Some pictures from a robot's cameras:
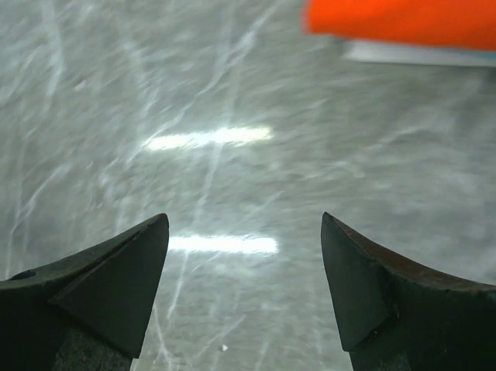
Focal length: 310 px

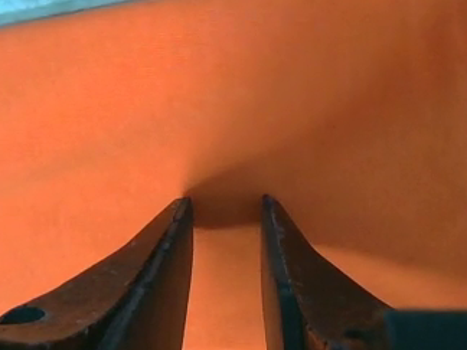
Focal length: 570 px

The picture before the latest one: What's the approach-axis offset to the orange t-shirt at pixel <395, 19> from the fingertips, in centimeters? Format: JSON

{"answer_cm": 14.5}

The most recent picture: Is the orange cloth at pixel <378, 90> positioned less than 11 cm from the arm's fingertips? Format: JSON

{"answer": true}

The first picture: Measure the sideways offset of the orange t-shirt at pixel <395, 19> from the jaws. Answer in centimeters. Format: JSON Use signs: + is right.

{"right_cm": 10.4}

